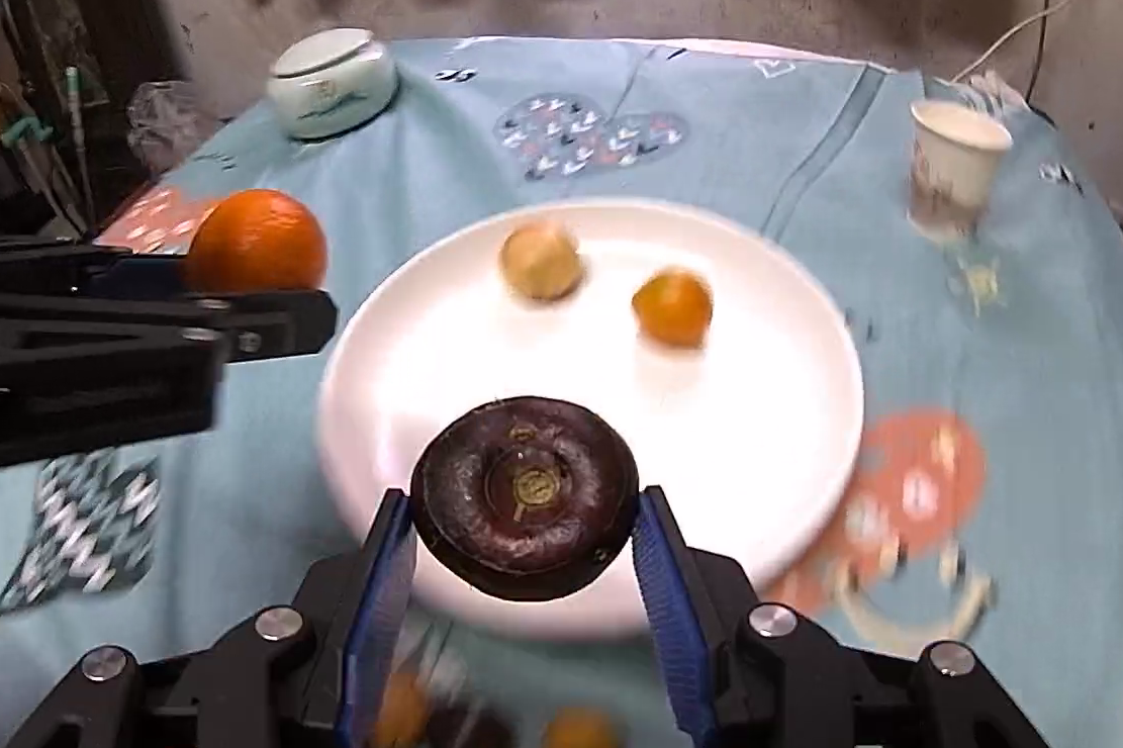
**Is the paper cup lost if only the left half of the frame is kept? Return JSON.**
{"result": "yes"}

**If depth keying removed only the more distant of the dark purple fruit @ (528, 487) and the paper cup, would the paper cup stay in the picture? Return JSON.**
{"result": "no"}

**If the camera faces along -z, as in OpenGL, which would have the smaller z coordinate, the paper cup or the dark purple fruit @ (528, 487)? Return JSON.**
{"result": "the paper cup"}

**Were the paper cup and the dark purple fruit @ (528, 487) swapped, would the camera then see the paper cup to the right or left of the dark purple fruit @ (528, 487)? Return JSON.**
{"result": "left"}

